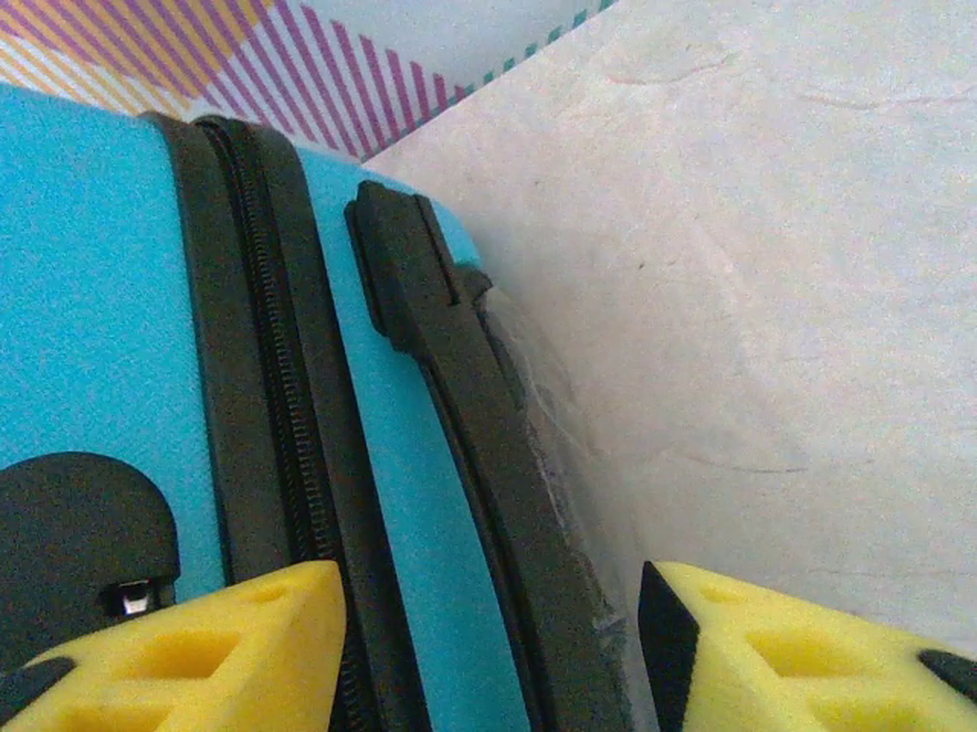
Question: Dragging the zipper near (x=310, y=511) to the right in the image: away from the centre or toward the centre? Answer in JSON.
Answer: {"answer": "toward the centre"}

Question: For a loop over y counting up from 0 in top-left-origin pixel coordinates, which is reached first, the zipper near (x=310, y=511) or the luggage near (x=241, y=319)? Answer in JSON.
Answer: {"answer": "the luggage"}

Question: If the luggage near (x=241, y=319) is the target, is a rightward correction in the camera view the wrong move? Answer in JSON.
Answer: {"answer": "yes"}

